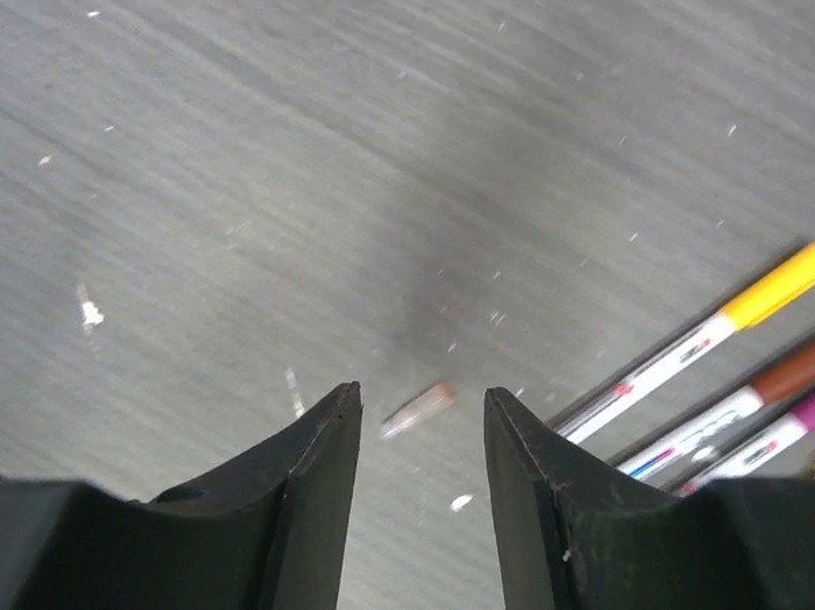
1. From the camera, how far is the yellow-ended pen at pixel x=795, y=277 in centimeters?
19.9 centimetres from the camera.
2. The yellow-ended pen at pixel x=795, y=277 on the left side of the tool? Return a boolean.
False
